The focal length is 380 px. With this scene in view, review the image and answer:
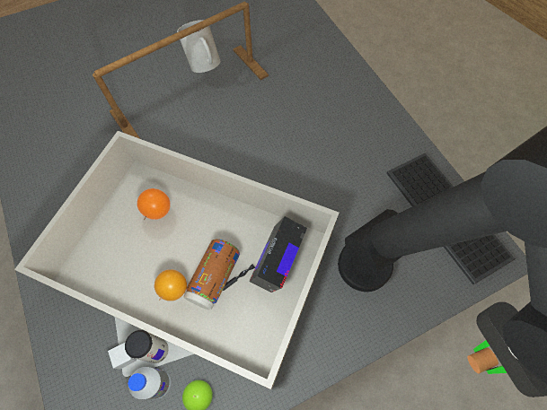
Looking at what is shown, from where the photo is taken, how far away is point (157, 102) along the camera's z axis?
1187mm

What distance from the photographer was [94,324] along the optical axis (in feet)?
2.933

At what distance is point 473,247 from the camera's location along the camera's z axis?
951 mm

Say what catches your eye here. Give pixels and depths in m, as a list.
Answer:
- bottle [149, 383]: 0.731 m
- can [145, 346]: 0.743 m
- box [278, 255]: 0.863 m
- mug [199, 48]: 1.069 m

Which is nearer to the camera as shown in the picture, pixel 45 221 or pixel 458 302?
pixel 458 302

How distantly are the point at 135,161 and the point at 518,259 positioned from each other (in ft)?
3.431

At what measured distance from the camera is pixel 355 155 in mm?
1095

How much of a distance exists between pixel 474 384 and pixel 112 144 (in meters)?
1.572

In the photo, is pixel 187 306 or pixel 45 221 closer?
pixel 187 306

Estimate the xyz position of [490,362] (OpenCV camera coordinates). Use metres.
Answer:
(0.388, 0.281, 0.680)

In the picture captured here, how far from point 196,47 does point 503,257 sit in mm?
973

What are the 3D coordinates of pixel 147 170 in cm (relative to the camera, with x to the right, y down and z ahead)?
(-35.1, -9.5, 107.4)

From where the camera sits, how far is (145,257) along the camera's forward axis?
961 millimetres

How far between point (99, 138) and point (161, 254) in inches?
16.70

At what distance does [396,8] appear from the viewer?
2488 mm

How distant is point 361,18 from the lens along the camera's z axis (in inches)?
96.41

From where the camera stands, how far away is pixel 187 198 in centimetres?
103.4

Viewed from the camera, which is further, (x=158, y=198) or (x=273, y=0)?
(x=273, y=0)
